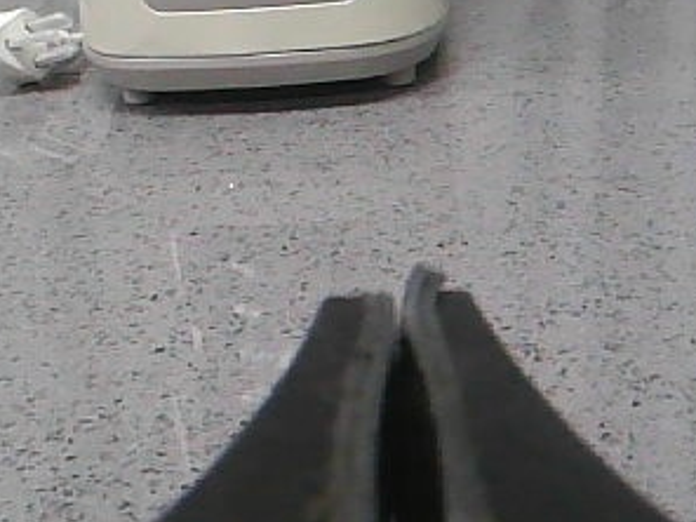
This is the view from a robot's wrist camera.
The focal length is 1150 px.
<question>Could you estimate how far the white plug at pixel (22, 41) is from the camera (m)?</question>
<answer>around 0.482 m</answer>
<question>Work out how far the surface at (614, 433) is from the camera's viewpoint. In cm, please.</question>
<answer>around 26.0 cm</answer>
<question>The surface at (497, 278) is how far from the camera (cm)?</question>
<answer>around 32.3 cm</answer>
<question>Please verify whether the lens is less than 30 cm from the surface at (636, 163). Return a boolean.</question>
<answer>false</answer>
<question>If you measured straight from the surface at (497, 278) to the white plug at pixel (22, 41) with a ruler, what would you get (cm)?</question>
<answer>around 25.7 cm</answer>
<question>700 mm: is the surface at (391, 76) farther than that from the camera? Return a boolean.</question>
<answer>false</answer>
